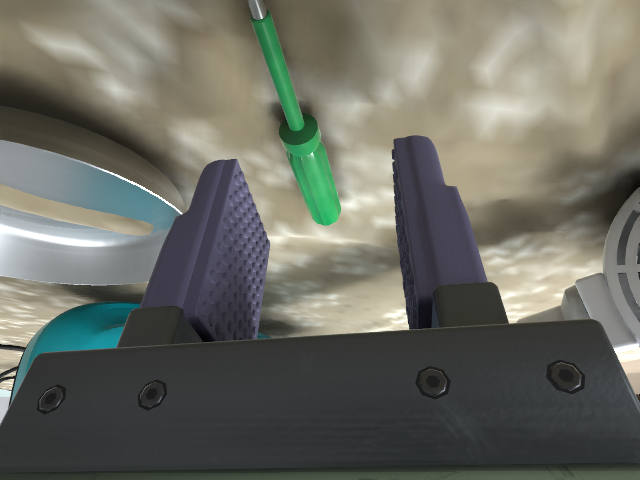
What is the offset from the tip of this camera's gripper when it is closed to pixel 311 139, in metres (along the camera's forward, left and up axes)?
(0.011, 0.004, 0.021)

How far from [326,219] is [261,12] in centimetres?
10.0

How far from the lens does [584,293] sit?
0.182 m

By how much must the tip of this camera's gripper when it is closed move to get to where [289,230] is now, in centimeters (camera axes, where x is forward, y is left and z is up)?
(9.4, 1.7, -0.8)

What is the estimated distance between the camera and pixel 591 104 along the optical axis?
0.136 meters

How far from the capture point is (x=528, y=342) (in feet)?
0.204

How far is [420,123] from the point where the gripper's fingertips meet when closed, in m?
0.048

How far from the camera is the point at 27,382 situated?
0.237 feet

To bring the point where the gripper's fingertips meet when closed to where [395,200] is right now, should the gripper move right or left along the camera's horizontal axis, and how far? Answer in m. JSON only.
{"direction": "right", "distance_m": 0.021}

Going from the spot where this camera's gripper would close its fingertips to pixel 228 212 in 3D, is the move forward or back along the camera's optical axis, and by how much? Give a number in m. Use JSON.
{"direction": "back", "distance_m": 0.022}

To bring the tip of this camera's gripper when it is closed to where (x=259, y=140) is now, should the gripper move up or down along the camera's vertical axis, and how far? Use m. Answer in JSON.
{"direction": "up", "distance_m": 0.025}

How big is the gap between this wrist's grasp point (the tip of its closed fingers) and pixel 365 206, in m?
0.082

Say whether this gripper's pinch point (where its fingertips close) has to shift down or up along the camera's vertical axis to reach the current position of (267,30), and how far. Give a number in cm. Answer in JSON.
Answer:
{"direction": "up", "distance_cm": 3.9}

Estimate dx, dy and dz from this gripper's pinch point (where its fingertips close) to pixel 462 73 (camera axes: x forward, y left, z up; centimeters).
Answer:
(0.1, -4.3, 3.9)

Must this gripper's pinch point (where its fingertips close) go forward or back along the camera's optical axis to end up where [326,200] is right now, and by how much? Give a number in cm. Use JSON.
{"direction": "forward", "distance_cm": 4.7}

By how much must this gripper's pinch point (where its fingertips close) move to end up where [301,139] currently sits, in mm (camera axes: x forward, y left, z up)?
(10, 7, 20)

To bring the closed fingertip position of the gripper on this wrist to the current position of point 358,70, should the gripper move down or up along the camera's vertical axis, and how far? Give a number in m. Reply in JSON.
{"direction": "up", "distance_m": 0.037}

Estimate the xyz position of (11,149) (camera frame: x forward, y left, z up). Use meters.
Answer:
(0.160, 0.117, 0.034)
